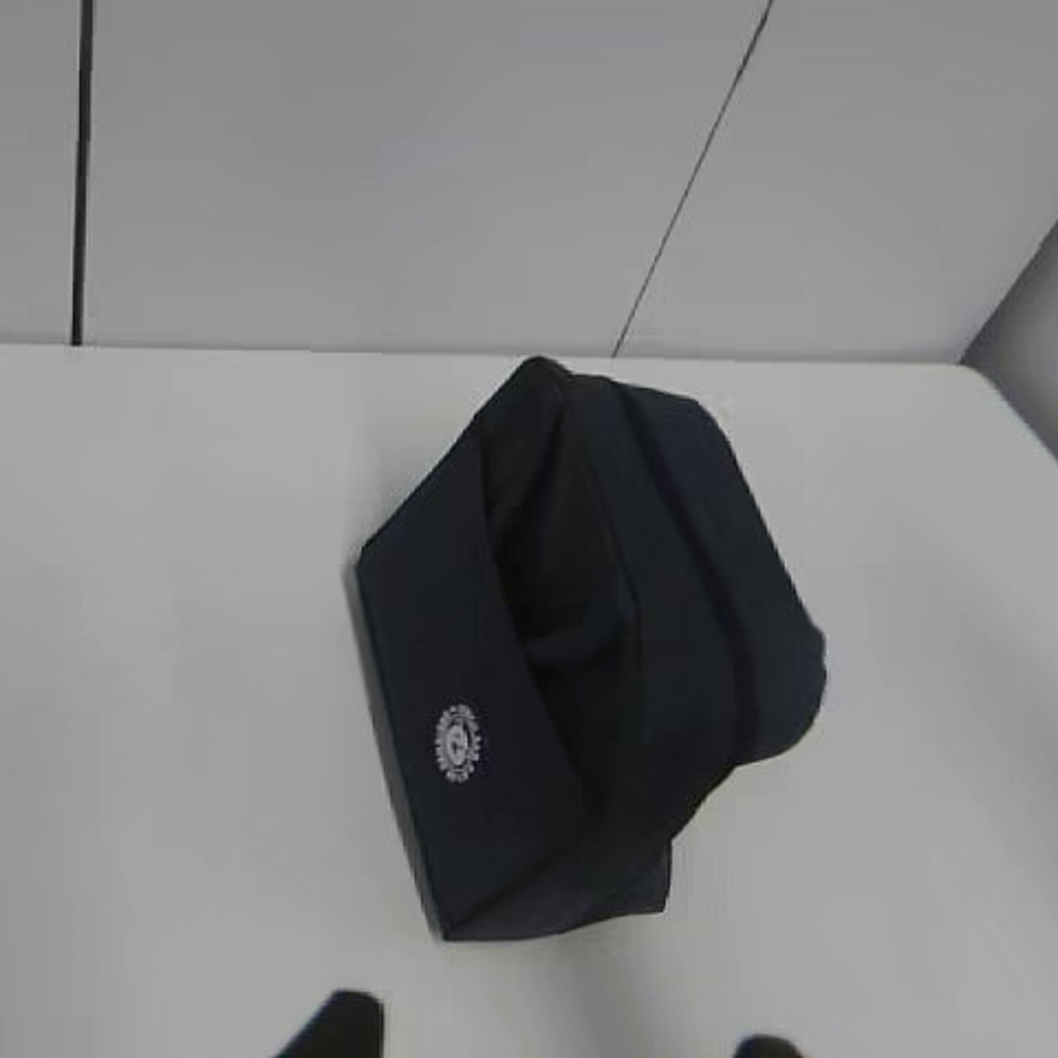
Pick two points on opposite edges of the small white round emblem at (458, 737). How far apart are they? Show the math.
Real size ≈ 3.1 cm
Endpoints: (458, 704), (458, 783)
Apparent size = 783 - 704 = 79 px
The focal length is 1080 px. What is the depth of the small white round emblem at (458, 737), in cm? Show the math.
Depth = focal length · real size / apparent size = 1080 · 3.1 / 79 = 42.4 cm
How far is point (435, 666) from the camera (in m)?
0.452
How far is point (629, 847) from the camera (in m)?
0.385
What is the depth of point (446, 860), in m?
0.421
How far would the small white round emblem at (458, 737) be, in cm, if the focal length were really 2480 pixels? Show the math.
Depth = focal length · real size / apparent size = 2480 · 3.1 / 79 = 97.3 cm
